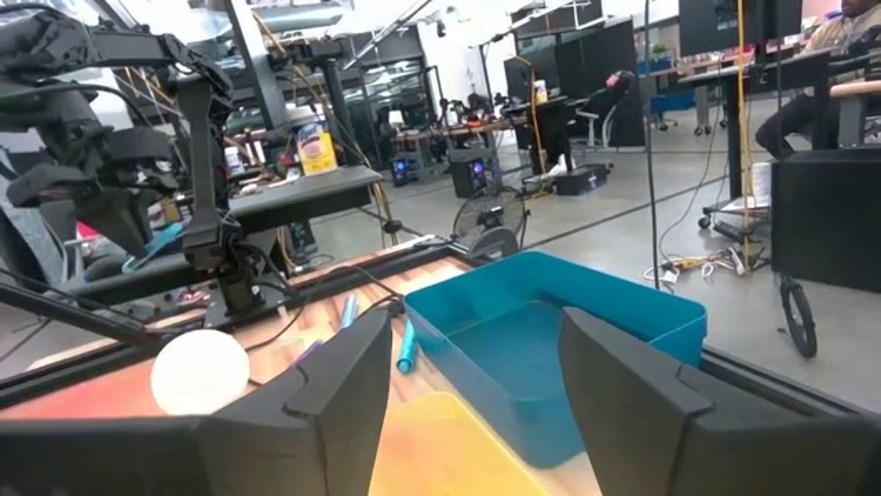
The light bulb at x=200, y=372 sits 0.24 metres from the gripper's fingertips.
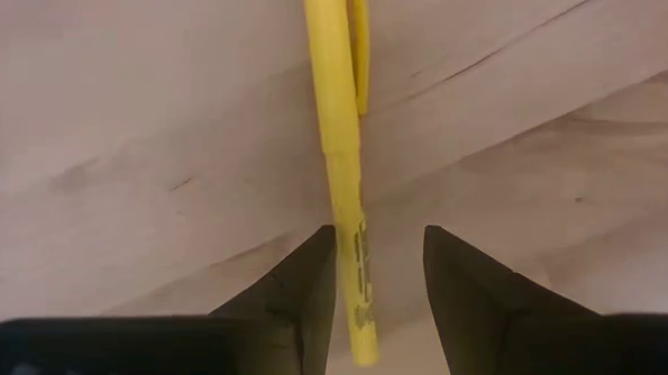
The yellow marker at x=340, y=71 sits 0.05 metres from the gripper's fingertips.
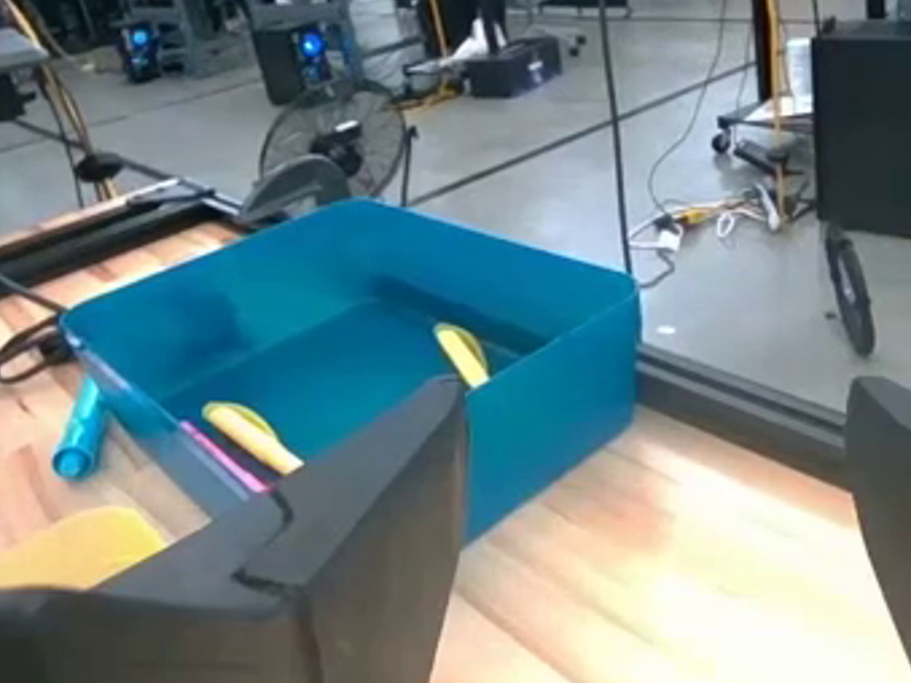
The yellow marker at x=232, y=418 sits 0.37 metres from the gripper's fingertips.
